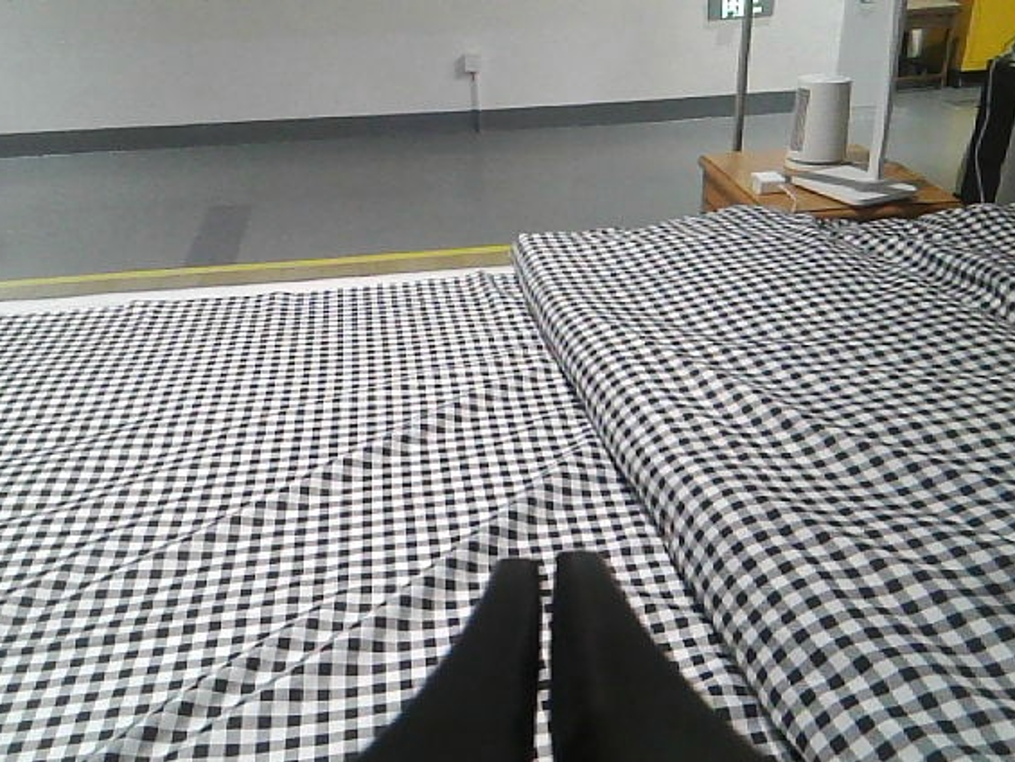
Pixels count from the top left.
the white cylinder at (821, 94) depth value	192 cm
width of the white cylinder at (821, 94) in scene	11 cm
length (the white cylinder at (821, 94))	18 cm
